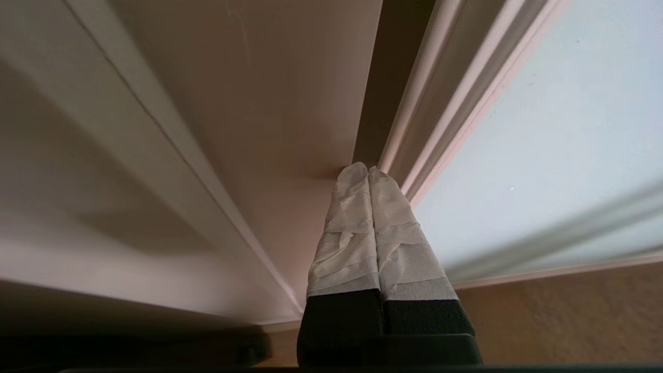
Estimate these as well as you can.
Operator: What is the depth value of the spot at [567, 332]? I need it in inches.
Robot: Approximately 32.3in.
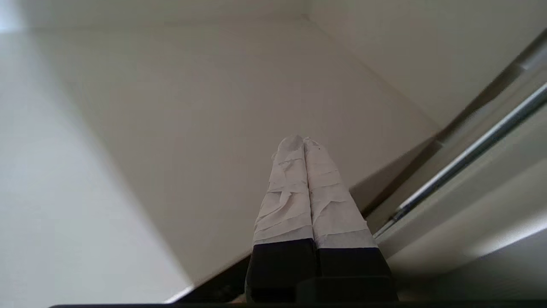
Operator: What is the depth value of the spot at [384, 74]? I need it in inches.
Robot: Approximately 25.2in.
